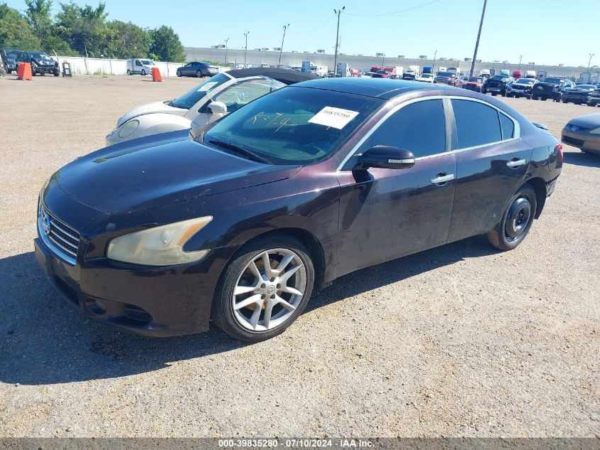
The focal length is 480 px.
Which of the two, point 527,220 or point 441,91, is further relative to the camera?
point 527,220

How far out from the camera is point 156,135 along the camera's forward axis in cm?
437

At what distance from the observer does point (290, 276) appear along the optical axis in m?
3.26

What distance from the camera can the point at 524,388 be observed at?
9.72ft

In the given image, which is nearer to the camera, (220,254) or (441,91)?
(220,254)

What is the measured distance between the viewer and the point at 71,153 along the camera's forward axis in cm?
858

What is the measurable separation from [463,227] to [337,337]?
5.82 feet

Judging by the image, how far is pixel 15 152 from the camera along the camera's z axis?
8.45m

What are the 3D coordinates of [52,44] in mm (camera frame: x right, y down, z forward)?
(-27893, -20389, 54039)

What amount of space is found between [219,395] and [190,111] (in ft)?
19.3

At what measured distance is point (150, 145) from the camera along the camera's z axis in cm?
400

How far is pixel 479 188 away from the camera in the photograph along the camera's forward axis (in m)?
4.33

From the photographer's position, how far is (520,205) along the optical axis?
4.99 m

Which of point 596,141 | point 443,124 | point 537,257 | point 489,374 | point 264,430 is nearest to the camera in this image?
point 264,430

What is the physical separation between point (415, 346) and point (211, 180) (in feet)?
5.92

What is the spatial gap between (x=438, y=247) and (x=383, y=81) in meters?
1.90

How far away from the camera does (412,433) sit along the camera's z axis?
2.55m

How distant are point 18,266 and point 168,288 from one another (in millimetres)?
2073

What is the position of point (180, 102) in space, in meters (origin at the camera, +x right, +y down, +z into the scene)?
(-2.11, -2.16, 8.42)

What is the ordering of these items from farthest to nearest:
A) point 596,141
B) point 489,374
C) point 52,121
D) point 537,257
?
point 52,121 → point 596,141 → point 537,257 → point 489,374

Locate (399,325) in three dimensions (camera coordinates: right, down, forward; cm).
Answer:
(74, 75, 359)

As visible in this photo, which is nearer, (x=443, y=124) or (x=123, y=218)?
(x=123, y=218)

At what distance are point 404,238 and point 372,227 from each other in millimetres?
435
